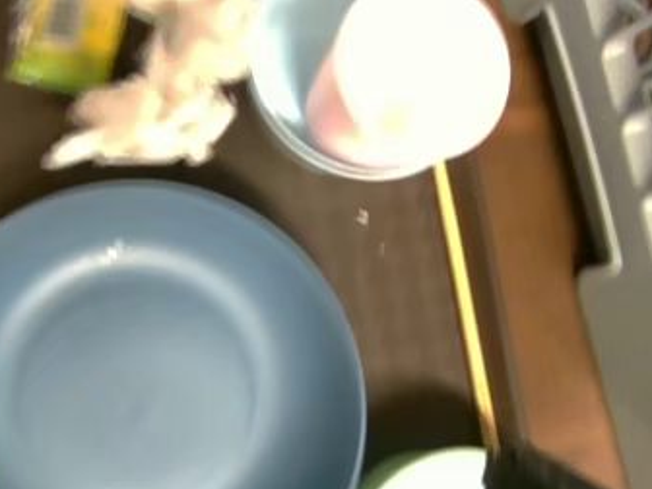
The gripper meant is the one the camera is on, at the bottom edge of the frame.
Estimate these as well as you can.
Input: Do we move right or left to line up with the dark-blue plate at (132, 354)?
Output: Left!
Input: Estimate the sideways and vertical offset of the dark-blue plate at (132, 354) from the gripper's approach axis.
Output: Left 5.0 centimeters, then down 11.1 centimeters
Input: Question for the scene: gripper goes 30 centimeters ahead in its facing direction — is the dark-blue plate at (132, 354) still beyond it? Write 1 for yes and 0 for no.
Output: 0
